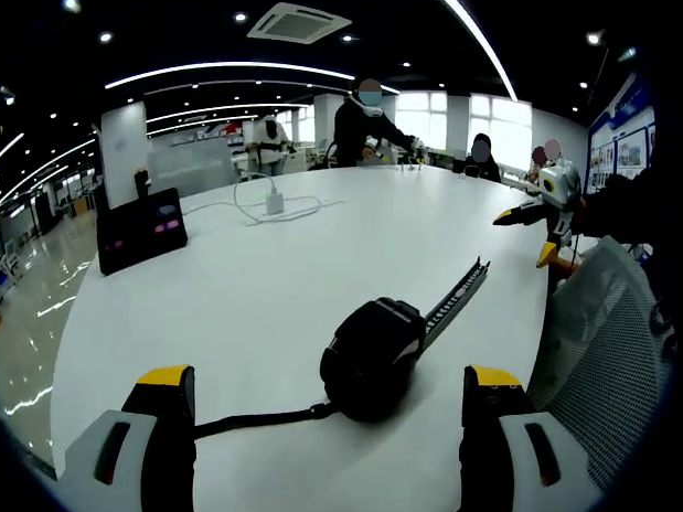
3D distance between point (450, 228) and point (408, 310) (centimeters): 45.8
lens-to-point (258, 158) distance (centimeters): 260.7
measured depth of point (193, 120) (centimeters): 458.0
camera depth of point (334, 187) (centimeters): 92.1
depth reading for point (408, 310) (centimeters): 15.7
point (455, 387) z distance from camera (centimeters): 17.9
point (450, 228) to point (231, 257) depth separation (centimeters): 14.8
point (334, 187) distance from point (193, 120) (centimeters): 635.3
